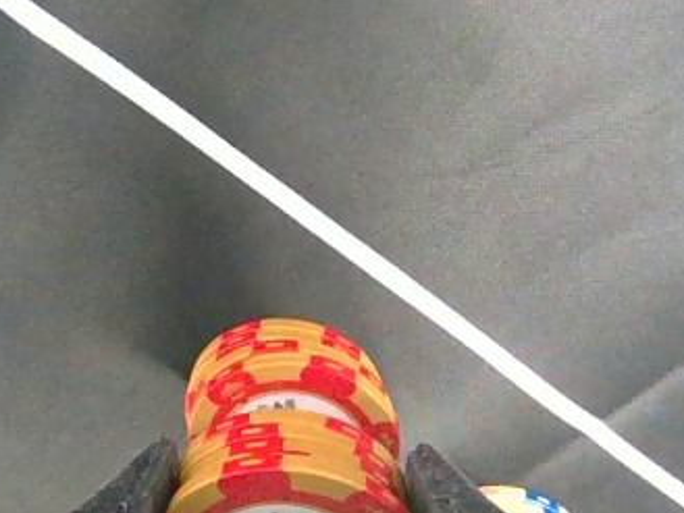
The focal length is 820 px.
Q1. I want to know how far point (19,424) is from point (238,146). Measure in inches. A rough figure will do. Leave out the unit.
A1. 3

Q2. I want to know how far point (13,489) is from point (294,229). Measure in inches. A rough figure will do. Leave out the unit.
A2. 4

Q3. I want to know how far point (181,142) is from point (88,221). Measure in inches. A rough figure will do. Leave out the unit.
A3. 1

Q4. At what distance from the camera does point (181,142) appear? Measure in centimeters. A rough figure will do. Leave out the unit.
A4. 14

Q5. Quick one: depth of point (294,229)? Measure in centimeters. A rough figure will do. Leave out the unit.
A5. 15

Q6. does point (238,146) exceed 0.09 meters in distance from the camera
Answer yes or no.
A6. Yes.

